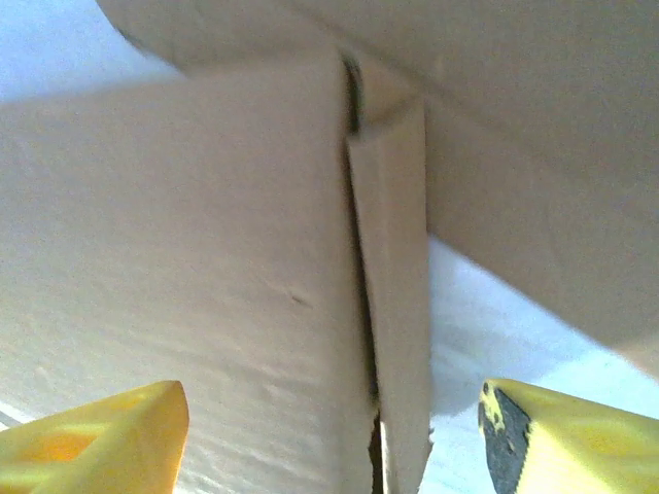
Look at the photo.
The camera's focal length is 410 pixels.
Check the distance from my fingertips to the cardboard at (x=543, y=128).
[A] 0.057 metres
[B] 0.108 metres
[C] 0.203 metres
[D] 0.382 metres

B

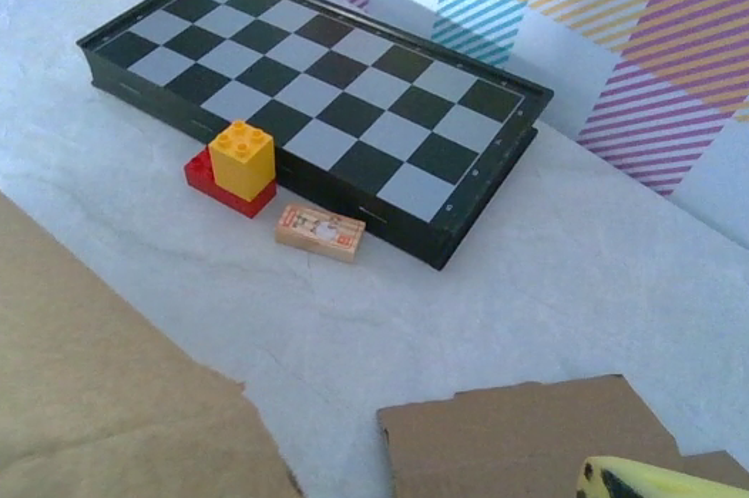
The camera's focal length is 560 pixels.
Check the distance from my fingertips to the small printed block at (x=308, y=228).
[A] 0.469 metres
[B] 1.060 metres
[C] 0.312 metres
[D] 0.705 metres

C

